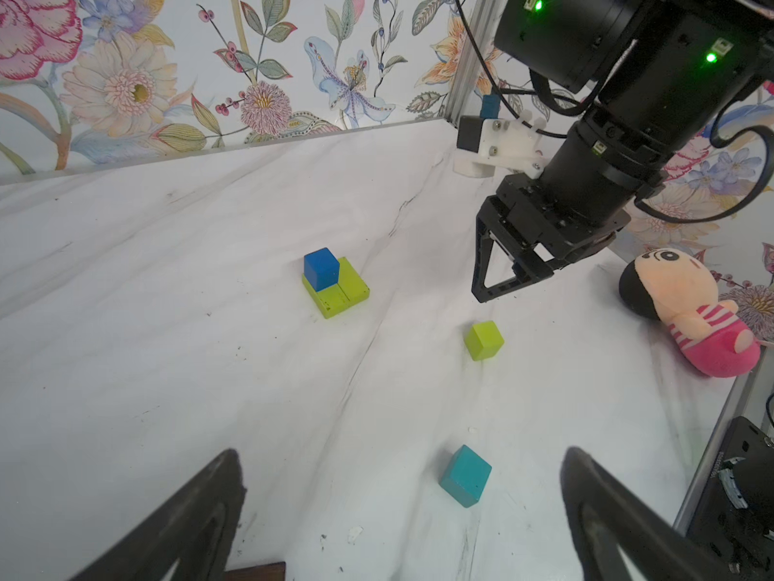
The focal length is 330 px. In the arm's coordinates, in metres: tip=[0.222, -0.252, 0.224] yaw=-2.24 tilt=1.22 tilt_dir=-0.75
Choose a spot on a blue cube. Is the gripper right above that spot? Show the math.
Blue cube: at (463, 481)
Going straight down, the gripper lands at: (338, 554)
Gap right in the picture ≈ 0.096 m
Gap up in the picture ≈ 0.044 m
Picture right, in the arm's axes = (cos(yaw), sin(yaw)) = (cos(-2.24), sin(-2.24)) = (-0.620, -0.784)
Picture up, in the arm's axes = (-sin(yaw), cos(yaw)) = (0.784, -0.620)
Move = gap right × picture right + gap up × picture up = 0.096 × (-0.620, -0.784) + 0.044 × (0.784, -0.620) = (-0.025, -0.103) m
Target = tip + move = (0.222, -0.252) + (-0.025, -0.103) = (0.197, -0.355) m
Length of the move = √((-0.025)² + (-0.103)²) = 0.106 m
Lined up (within 0.02 m)? 0.106 ≥ 0.02, so no
